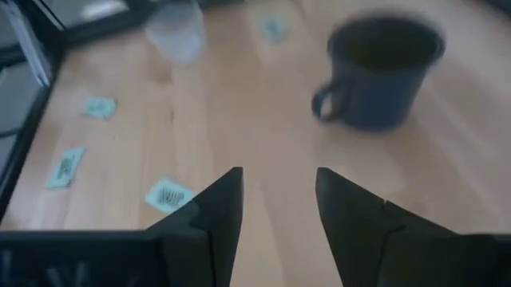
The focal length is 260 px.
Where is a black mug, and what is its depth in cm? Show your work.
Location: (386, 48)
Opposite edges: (363, 128), (394, 16)
Size in the image = √((394 − 363)² + (128 − 16)²) = 116 px
Actual size ≈ 12.1 cm
Distance from the camera = focal length × actual size / size in the image = 260 × 12.1 / 116 = 27.1 cm
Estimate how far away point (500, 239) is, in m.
0.034
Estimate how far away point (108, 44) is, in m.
0.547
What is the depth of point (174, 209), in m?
0.278
